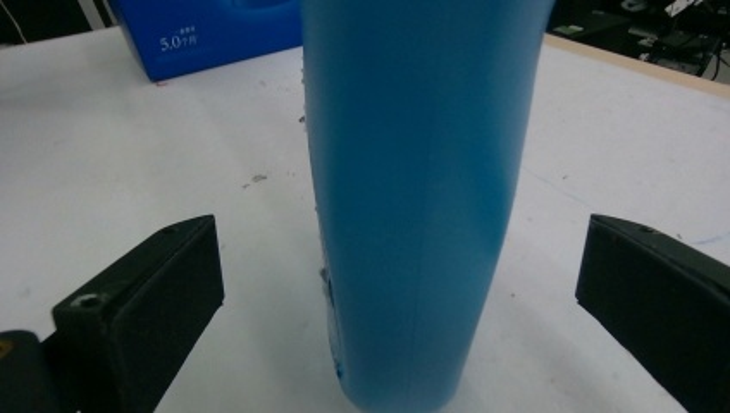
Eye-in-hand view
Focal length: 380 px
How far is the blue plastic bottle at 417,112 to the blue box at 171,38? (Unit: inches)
13.9 in.
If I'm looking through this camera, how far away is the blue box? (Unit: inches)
13.0 in.
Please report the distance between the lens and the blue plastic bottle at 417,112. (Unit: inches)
2.4 in.
